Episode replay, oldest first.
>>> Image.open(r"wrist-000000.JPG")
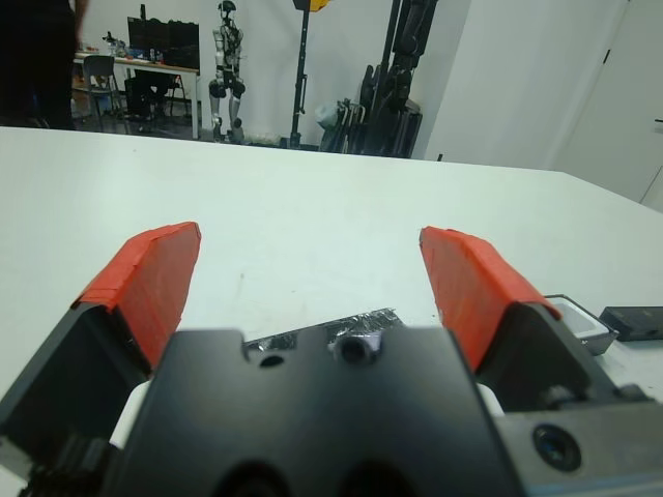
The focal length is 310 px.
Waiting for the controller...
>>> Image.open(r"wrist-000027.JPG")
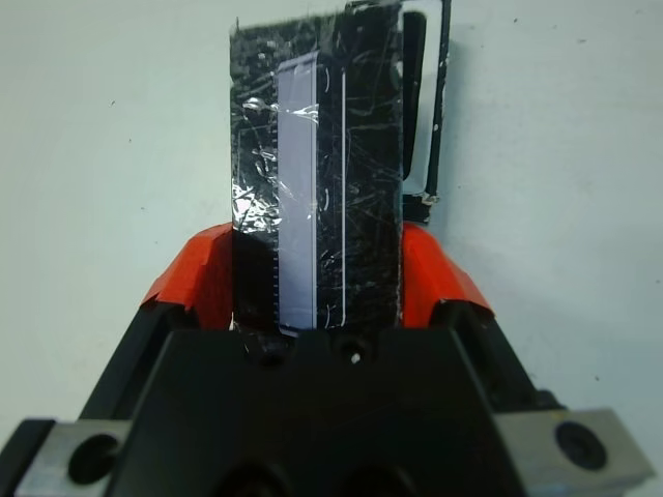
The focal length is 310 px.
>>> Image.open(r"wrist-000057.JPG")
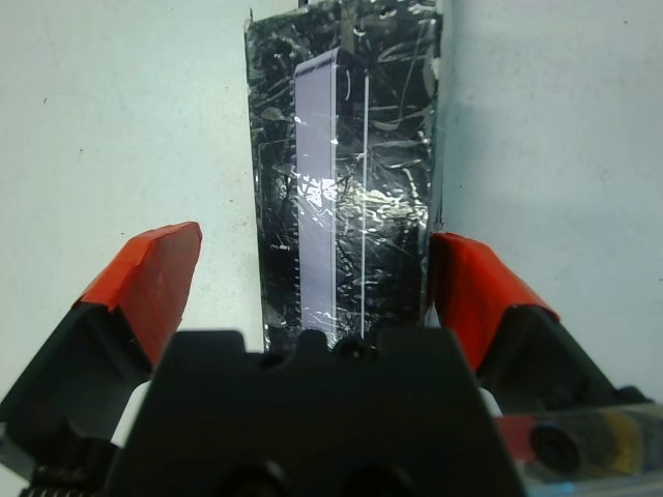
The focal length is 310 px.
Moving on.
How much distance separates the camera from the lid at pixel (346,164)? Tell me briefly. 0.11 m.
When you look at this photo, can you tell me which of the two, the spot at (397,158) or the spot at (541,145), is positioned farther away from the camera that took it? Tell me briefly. the spot at (541,145)
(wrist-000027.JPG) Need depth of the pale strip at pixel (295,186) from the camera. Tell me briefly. It's roughly 0.11 m from the lens.
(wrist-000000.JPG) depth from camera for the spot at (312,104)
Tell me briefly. Roughly 2.86 m from the viewpoint.
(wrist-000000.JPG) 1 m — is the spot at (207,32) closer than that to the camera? No
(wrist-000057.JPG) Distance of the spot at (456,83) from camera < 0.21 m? Yes
